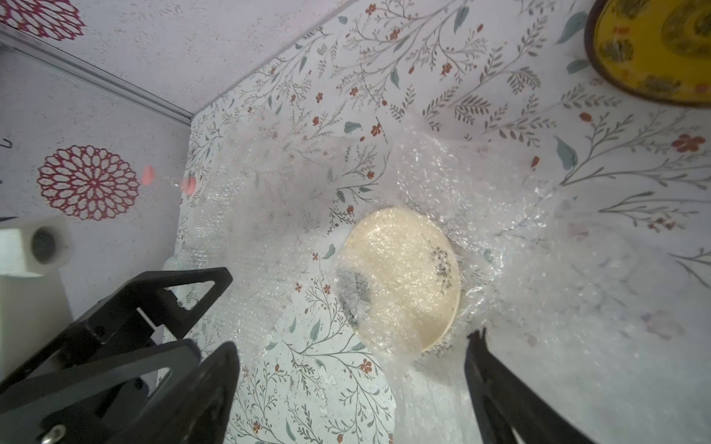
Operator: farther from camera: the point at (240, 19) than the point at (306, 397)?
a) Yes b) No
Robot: a)
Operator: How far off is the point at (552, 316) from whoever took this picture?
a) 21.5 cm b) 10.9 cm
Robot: a)
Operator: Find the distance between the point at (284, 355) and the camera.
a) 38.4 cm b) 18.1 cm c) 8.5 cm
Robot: a)
